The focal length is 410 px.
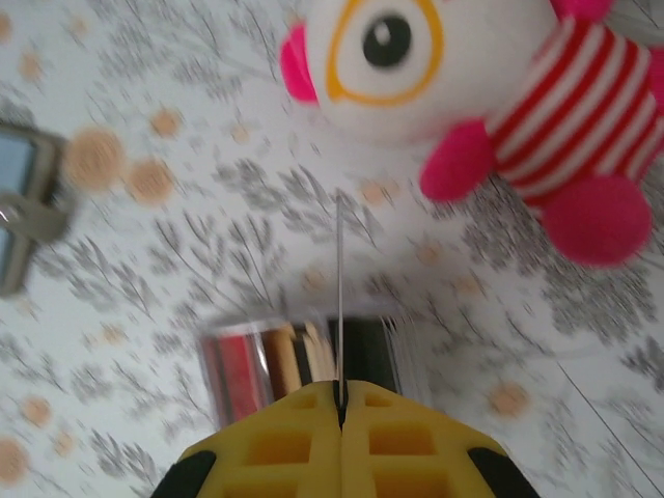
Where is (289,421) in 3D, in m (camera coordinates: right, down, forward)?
(-0.008, 0.031, 0.071)

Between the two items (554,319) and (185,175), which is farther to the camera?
(185,175)

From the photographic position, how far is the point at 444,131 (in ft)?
0.624

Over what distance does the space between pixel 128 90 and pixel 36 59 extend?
0.069 metres

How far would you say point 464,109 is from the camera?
17.6 cm

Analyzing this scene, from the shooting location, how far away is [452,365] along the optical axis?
0.750ft

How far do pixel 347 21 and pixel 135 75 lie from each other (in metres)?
0.160

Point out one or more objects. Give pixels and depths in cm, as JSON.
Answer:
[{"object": "credit card", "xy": [339, 291], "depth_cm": 23.4}]

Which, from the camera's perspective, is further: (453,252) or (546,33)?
(453,252)

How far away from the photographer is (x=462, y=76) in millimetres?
164

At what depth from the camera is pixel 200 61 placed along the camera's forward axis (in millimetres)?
252

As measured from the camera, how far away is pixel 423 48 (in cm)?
16.2

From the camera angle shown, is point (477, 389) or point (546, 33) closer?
point (546, 33)

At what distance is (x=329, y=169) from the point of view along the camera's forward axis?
0.241m

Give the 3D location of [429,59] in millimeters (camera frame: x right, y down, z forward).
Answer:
(38, -77, 163)

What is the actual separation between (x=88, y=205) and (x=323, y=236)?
152 mm

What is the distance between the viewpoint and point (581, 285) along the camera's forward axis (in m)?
0.223

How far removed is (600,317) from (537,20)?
0.158m
